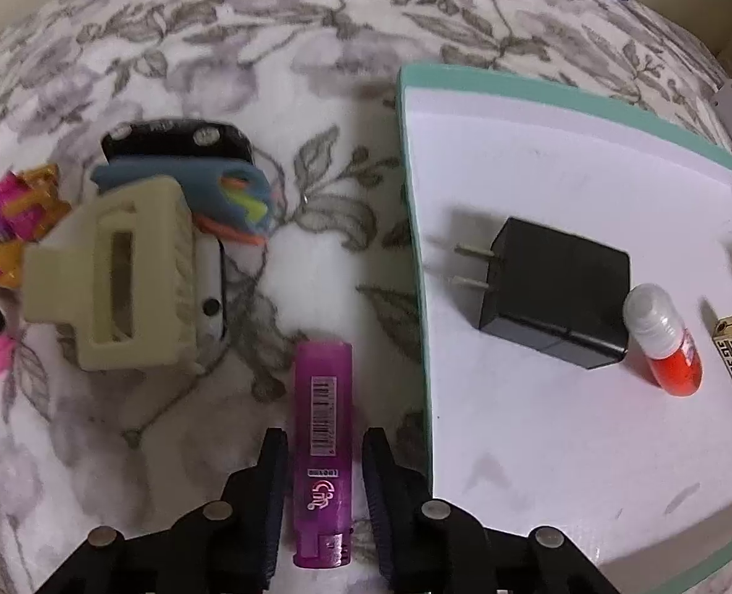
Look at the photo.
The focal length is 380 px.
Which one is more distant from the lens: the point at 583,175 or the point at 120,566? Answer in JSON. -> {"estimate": "point at 583,175"}
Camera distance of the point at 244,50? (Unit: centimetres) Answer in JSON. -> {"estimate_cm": 18.0}
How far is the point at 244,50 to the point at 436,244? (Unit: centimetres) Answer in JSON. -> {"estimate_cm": 16.0}
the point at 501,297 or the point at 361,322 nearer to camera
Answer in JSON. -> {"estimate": "point at 501,297"}
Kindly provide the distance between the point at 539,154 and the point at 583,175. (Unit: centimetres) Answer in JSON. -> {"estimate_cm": 2.6}
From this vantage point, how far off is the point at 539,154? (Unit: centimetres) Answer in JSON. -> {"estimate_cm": 16.4}
